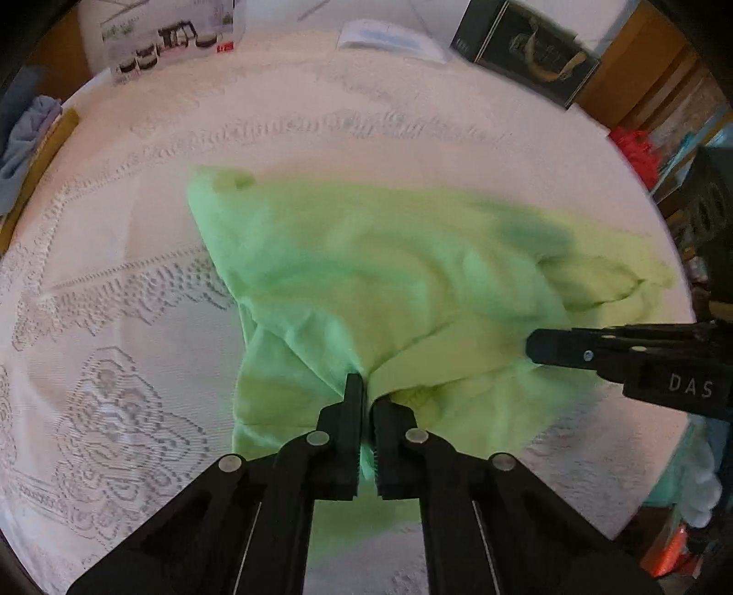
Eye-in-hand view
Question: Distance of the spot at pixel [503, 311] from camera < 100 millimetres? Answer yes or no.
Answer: no

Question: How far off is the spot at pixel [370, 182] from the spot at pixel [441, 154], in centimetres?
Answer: 7.5

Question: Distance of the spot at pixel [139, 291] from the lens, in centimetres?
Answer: 12.0

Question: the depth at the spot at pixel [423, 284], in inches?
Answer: 5.2

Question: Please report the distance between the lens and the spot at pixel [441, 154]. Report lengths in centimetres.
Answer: 19.5

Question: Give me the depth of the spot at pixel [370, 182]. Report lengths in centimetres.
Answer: 17.0

